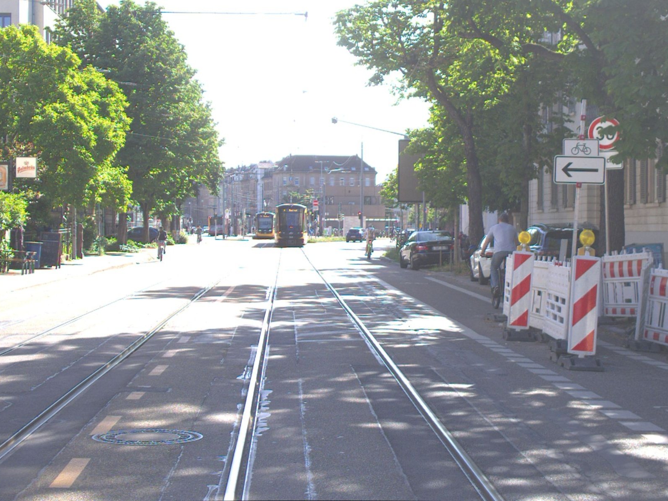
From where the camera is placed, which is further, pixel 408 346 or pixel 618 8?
pixel 618 8

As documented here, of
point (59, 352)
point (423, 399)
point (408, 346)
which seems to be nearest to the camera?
point (423, 399)

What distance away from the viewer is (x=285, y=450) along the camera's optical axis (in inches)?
380

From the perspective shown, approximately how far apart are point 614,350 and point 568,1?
8.31 m

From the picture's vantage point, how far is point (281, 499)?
316 inches

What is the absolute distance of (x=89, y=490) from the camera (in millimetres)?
8156

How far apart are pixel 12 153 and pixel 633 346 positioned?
1512 inches

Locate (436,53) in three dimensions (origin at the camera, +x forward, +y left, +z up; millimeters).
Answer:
(42960, -3074, 5881)

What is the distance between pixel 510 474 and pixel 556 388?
189 inches

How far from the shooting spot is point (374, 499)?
8.05 meters

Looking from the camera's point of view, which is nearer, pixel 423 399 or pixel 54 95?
pixel 423 399

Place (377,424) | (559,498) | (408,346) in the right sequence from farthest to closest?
1. (408,346)
2. (377,424)
3. (559,498)

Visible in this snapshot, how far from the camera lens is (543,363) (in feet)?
53.1

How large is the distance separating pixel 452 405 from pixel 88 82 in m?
51.5

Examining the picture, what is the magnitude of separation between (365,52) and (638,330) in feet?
76.2

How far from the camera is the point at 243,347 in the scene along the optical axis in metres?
17.7

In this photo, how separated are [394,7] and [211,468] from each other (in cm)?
3590

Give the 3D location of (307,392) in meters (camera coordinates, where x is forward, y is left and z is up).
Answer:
(13.16, 0.25, -1.30)

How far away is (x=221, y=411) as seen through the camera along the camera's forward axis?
38.1ft

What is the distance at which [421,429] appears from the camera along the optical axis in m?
10.8

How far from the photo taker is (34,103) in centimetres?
5970

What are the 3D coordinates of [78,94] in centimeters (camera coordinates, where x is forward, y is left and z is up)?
(6060, 1085, 657)

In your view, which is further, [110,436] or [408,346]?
[408,346]
